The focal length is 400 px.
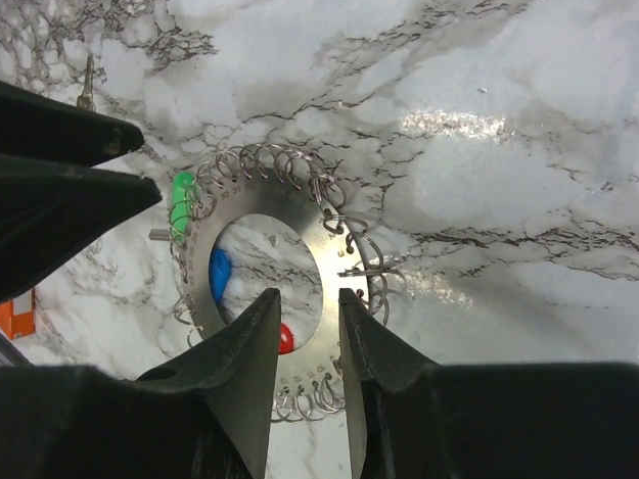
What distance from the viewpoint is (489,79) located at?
16.0cm

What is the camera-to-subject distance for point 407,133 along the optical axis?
0.599 ft

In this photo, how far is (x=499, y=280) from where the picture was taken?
0.170m

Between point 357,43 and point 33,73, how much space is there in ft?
1.126

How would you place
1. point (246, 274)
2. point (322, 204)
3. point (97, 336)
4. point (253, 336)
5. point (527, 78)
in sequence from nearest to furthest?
point (253, 336), point (527, 78), point (322, 204), point (246, 274), point (97, 336)

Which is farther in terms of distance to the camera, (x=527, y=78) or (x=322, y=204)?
(x=322, y=204)

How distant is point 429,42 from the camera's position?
0.171 meters

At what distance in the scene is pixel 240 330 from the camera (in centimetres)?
10.0

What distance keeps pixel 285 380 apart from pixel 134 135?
6.37 inches

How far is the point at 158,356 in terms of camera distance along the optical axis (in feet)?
1.090

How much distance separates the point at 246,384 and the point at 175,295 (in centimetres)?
24.3

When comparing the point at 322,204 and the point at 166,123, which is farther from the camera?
the point at 166,123

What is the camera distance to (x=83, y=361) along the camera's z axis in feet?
1.368

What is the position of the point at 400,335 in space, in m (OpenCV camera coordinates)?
(0.041, 0.048, 0.202)

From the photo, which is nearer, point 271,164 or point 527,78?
point 527,78

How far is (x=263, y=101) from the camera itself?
226 mm

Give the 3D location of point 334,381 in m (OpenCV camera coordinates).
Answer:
(0.009, 0.080, 0.226)

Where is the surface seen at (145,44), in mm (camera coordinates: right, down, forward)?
(-119, -134, 276)

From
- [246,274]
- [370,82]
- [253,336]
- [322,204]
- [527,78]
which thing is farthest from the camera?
[246,274]

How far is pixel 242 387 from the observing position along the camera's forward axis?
0.257 feet

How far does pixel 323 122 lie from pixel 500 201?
0.312 feet

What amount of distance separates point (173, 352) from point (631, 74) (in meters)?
0.325

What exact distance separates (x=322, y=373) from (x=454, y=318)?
8.5 cm
